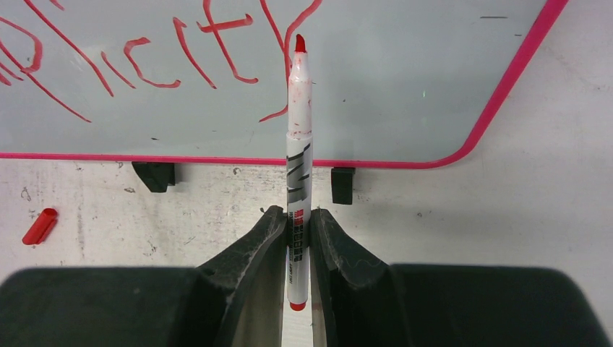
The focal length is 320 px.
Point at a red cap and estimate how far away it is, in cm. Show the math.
Location: (45, 222)
Endpoints: (29, 245), (54, 209)
Span in the image = sqrt((54 - 29)^2 + (245 - 209)^2) = 44 px
Real span: about 4.2 cm
Distance = focal length * real span / span in the image = 320 * 4.2 / 44 = 30.5 cm
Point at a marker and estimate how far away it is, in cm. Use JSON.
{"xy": [298, 136], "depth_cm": 11.2}
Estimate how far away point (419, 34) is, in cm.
11.0
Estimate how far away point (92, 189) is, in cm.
27.6
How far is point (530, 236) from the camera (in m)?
0.193
